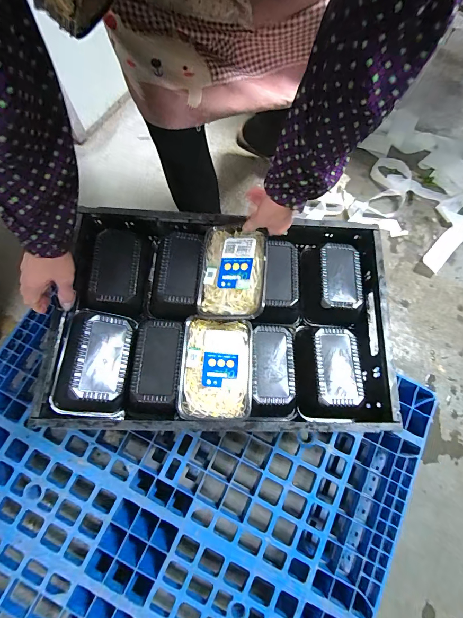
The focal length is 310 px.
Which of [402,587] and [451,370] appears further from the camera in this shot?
[451,370]

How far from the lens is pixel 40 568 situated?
0.629m

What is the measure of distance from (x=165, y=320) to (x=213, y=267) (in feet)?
0.425

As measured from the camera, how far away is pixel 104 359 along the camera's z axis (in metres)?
0.515

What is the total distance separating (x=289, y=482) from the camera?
68.8cm

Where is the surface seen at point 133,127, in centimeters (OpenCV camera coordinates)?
(-35.1, -64.7, 110.9)

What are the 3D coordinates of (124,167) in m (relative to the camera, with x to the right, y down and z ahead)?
(-0.381, -0.506, 1.108)

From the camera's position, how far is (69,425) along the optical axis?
1.593 ft

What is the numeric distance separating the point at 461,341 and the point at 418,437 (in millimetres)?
411

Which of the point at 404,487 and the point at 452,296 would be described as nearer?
the point at 404,487

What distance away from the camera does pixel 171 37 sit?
17.18 inches

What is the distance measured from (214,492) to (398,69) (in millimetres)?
896

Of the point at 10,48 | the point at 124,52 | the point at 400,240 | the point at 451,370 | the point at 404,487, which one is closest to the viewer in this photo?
the point at 10,48

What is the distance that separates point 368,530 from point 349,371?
407 mm

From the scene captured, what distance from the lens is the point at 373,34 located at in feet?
0.875

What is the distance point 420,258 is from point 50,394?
1.082m

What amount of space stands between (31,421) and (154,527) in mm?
378

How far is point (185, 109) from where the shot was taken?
0.506 m

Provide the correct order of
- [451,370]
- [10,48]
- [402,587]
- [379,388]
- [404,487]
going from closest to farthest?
1. [10,48]
2. [379,388]
3. [404,487]
4. [402,587]
5. [451,370]

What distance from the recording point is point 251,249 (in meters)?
0.550

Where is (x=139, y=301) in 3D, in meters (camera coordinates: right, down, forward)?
(-0.184, -0.014, 0.620)

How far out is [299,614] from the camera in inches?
24.49

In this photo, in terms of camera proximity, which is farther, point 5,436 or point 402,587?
point 402,587
